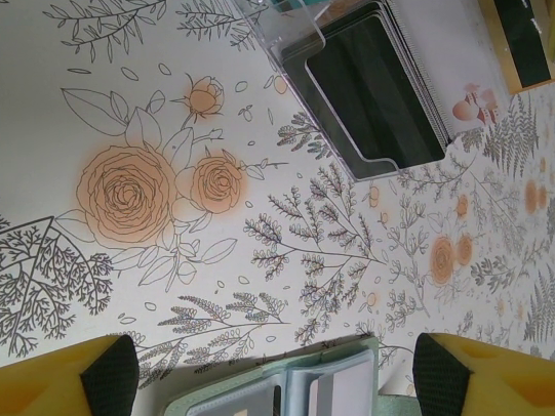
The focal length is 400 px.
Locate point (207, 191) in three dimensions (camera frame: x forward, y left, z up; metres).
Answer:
(0.180, 0.032, 0.008)

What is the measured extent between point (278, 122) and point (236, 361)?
12.1 cm

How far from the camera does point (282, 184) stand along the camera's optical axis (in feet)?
0.69

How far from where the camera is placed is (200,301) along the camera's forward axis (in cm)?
17.9

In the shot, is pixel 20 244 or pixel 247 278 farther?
pixel 247 278

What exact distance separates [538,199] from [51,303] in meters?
0.52

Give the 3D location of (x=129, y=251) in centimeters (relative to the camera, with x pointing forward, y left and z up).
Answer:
(15.7, 5.9, -1.7)

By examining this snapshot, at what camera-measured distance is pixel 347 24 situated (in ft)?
0.62

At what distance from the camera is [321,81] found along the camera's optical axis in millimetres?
208

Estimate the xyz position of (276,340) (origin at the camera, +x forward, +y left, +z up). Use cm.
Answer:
(20.9, 0.1, -6.9)

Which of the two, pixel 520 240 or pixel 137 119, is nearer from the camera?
pixel 137 119

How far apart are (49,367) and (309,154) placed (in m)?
0.17

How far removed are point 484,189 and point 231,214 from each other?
28.8cm

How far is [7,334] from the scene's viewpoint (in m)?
0.13

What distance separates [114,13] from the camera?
0.497ft

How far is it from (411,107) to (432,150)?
0.03 metres

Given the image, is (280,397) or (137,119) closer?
(137,119)

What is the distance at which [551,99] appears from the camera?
0.51 m

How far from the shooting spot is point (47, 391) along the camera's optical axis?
0.07 m

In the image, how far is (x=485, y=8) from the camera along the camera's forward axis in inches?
7.58

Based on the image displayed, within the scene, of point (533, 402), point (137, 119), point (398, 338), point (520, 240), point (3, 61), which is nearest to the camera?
point (533, 402)

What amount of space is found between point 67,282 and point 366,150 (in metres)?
0.17

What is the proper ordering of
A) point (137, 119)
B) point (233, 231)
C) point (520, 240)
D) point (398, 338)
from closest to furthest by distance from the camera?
point (137, 119), point (233, 231), point (398, 338), point (520, 240)
